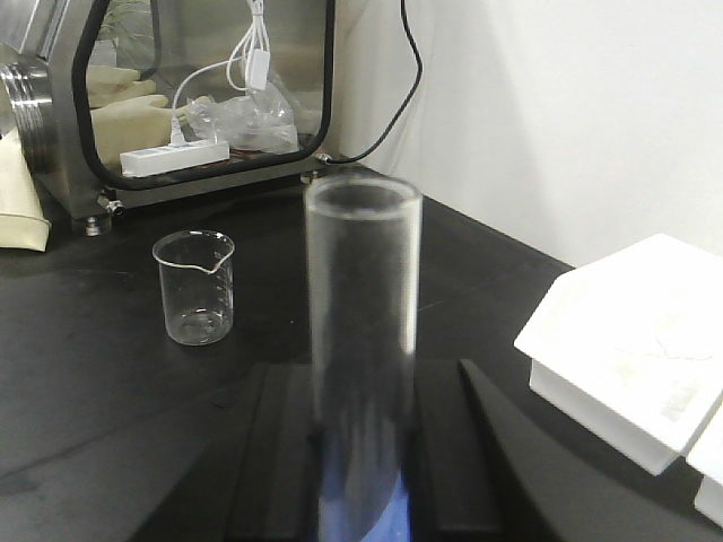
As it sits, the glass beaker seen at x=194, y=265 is 118 millimetres tall.
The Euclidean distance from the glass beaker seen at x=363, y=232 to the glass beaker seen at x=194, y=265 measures 493 millimetres.
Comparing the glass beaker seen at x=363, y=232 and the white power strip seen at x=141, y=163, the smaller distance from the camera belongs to the glass beaker.
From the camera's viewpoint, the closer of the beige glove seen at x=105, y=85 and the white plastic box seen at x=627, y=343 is the white plastic box.
